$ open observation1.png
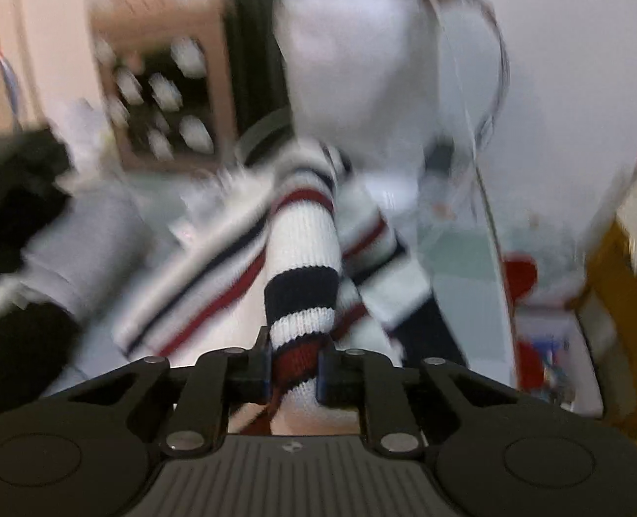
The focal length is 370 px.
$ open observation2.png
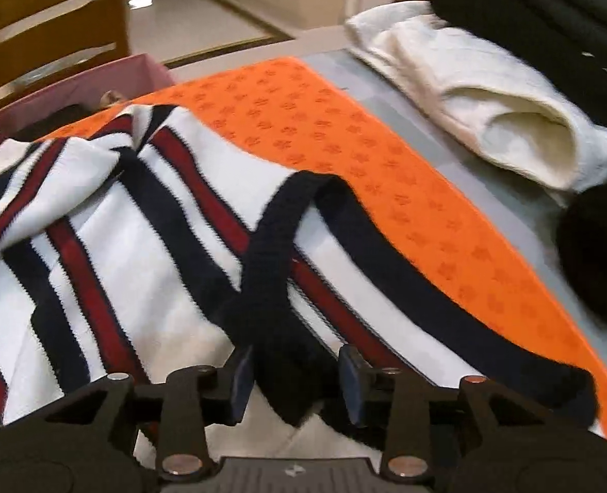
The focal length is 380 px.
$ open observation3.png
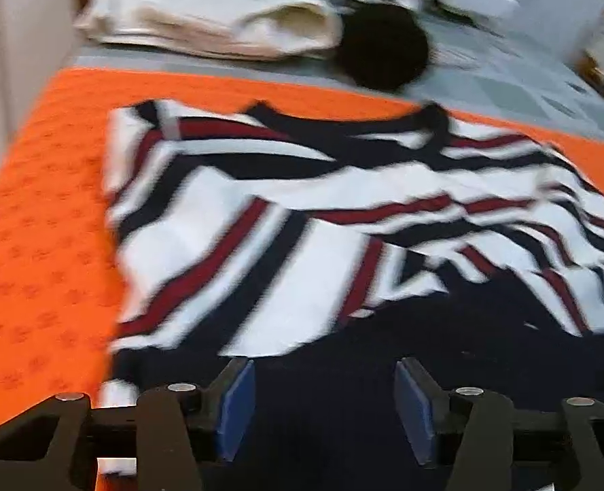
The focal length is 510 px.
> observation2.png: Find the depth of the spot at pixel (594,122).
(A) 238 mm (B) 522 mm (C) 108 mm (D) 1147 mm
A
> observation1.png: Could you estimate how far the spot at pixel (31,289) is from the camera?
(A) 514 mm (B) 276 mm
B
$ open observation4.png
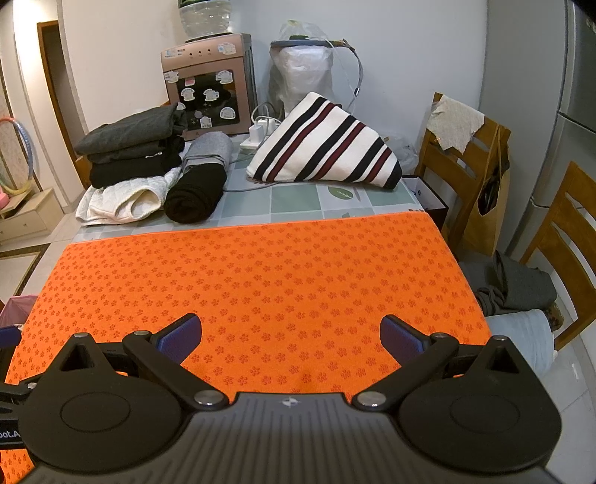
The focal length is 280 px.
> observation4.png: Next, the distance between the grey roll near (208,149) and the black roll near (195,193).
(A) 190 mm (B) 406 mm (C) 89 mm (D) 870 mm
A
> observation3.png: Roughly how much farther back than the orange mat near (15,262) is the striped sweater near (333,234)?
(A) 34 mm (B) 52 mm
B
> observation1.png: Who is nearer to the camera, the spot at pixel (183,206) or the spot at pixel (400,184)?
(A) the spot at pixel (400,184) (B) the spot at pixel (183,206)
A
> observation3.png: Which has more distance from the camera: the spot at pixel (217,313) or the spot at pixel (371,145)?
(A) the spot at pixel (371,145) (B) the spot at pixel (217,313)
A
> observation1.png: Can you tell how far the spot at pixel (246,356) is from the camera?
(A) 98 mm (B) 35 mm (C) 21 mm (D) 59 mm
A
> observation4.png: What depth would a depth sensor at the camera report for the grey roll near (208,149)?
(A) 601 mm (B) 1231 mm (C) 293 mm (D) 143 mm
A
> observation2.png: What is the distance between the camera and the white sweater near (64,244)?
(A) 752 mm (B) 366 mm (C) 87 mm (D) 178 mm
D
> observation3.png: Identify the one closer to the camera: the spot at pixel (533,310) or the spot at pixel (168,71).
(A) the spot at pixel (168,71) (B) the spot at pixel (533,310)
B
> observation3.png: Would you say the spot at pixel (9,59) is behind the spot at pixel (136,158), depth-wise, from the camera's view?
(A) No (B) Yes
B
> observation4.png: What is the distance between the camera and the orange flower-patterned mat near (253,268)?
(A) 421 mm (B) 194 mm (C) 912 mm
A
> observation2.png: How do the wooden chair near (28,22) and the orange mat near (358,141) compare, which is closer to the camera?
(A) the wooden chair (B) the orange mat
B
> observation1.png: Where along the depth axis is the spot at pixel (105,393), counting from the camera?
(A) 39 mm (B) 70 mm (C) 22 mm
B
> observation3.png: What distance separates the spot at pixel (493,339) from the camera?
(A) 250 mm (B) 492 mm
A
